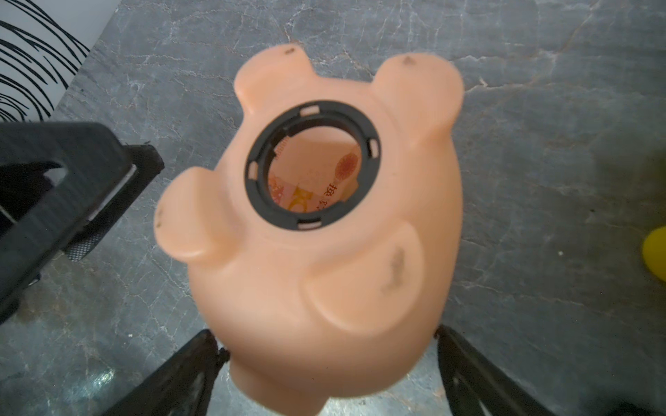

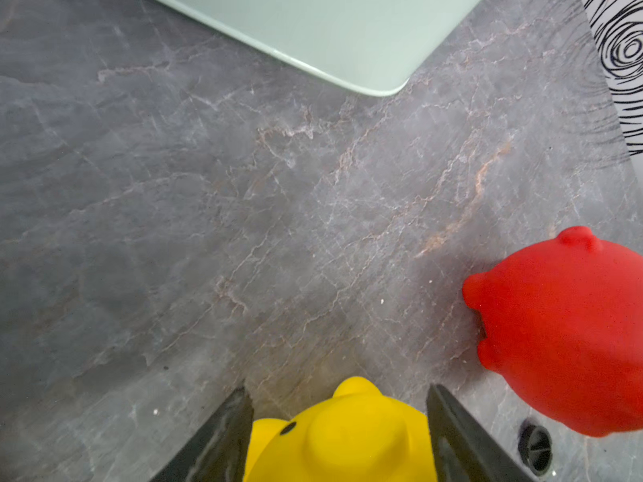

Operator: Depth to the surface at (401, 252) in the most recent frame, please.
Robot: 7.8 in
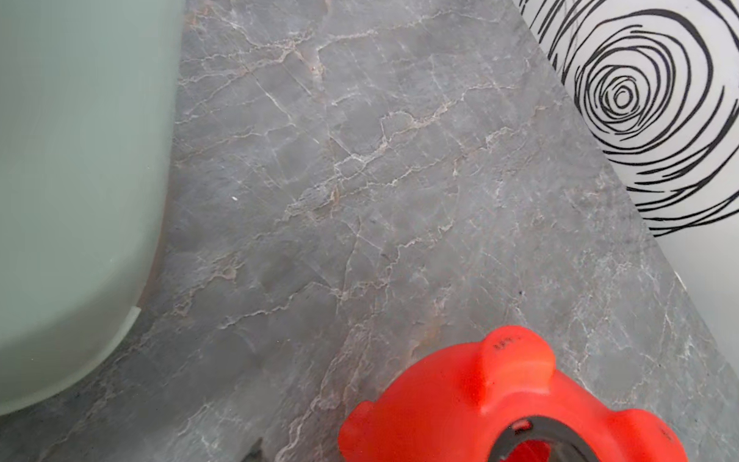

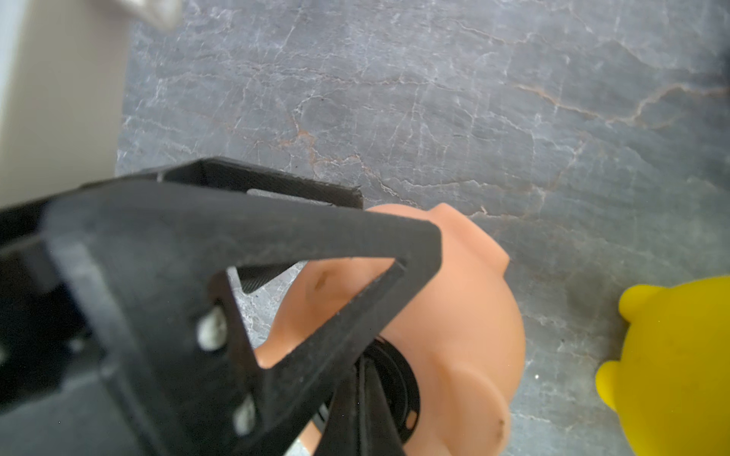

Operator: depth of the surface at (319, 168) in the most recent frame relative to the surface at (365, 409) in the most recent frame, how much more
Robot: 5.4 in
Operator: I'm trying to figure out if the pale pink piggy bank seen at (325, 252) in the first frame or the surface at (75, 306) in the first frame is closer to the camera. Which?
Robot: The pale pink piggy bank seen at (325, 252) in the first frame
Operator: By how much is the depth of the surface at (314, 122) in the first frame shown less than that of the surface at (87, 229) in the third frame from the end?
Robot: 2.2 in
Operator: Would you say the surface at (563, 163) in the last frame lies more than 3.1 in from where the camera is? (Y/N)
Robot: Y
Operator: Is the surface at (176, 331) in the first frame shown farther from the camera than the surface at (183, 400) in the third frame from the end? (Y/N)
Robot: Y
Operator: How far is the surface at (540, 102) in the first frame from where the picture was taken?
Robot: 5.6 in
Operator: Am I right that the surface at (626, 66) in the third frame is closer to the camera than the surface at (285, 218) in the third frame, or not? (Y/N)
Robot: N
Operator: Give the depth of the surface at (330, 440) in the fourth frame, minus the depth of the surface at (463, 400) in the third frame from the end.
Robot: -5.5 in
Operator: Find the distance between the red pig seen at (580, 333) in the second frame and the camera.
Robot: 5.5 in
